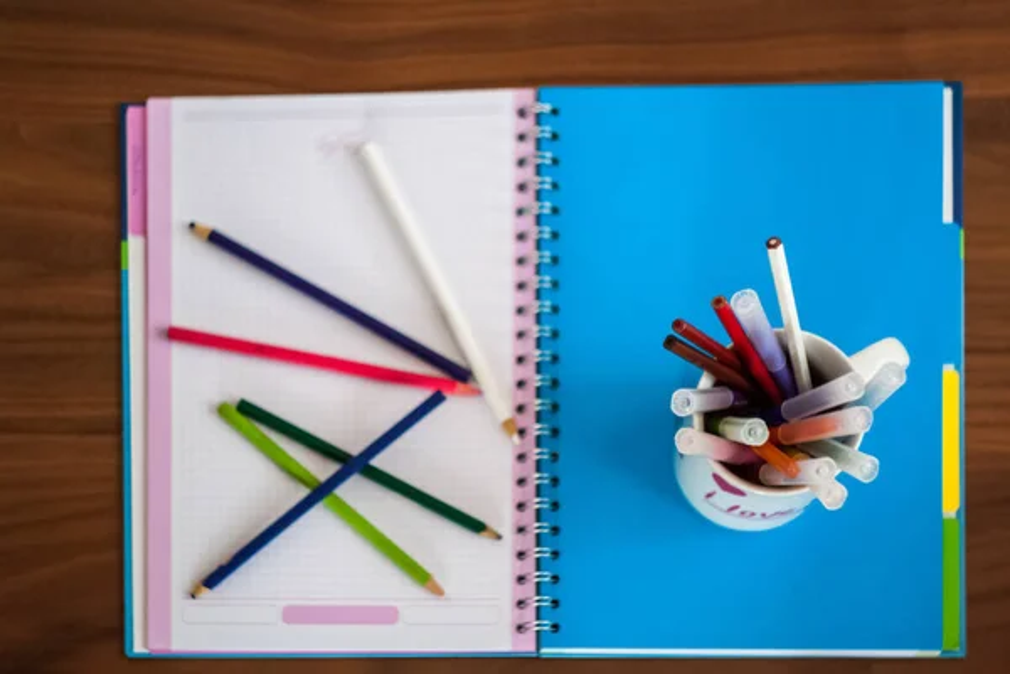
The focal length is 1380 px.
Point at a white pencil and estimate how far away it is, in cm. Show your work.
Pixel: (436, 283)
Endpoints: (366, 142), (517, 442)
Size in the image = √((517 − 366)² + (442 − 142)²) = 336 px
Physical size ≈ 18.2 cm
Distance = focal length × physical size / size in the image = 1380 × 18.2 / 336 = 74.8 cm
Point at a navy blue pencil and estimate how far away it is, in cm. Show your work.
Pixel: (332, 300)
Endpoints: (191, 223), (467, 378)
Size in the image = √((467 − 191)² + (378 − 223)²) = 317 px
Physical size ≈ 17.2 cm
Distance = focal length × physical size / size in the image = 1380 × 17.2 / 317 = 74.9 cm
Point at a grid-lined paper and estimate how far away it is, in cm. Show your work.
Pixel: (374, 273)
Endpoints: (339, 96), (339, 647)
Size in the image = 647 − 96 = 551 px
Physical size ≈ 30.3 cm
Distance = focal length × physical size / size in the image = 1380 × 30.3 / 551 = 75.9 cm
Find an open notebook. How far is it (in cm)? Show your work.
Pixel: (568, 353)
Endpoints: (130, 379), (958, 346)
Size in the image = √((958 − 130)² + (379 − 346)²) = 829 px
Physical size ≈ 45.1 cm
Distance = focal length × physical size / size in the image = 1380 × 45.1 / 829 = 75.1 cm
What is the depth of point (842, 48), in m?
0.745
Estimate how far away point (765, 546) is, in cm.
74.2
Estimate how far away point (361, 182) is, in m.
0.761
